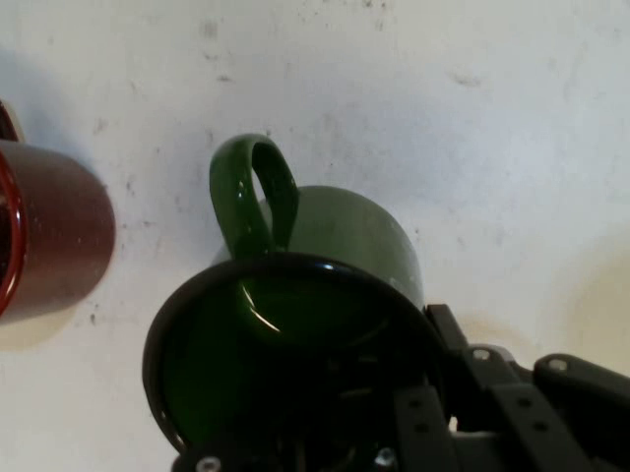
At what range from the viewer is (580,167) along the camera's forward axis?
0.28m

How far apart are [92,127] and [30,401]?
150 mm

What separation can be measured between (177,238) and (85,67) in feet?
0.34

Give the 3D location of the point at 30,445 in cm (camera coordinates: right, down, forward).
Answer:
(-15.2, 11.2, 31.9)

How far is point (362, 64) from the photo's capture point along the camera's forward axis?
294 millimetres

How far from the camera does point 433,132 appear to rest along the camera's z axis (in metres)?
0.29

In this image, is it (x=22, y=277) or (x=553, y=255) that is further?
(x=553, y=255)

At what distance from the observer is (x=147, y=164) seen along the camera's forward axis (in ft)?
1.01

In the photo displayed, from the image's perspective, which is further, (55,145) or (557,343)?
(55,145)

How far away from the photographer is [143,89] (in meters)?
0.31

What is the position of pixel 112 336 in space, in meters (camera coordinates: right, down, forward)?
(-0.106, 0.053, 0.313)

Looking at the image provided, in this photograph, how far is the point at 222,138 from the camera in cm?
30.3

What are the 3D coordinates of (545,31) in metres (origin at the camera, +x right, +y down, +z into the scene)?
(0.108, -0.096, 0.283)

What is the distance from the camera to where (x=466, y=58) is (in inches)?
11.31

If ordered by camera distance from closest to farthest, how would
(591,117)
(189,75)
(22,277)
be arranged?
1. (22,277)
2. (591,117)
3. (189,75)

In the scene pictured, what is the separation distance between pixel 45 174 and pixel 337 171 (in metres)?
0.13

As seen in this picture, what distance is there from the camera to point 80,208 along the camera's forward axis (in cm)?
28.1

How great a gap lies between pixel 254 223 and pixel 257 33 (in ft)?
0.60

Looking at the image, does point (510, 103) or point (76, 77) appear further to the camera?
point (76, 77)

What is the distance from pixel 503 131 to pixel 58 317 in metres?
0.25

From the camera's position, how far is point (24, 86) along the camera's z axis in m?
0.32

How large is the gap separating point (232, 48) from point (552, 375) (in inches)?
9.13

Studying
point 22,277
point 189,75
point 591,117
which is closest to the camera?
point 22,277
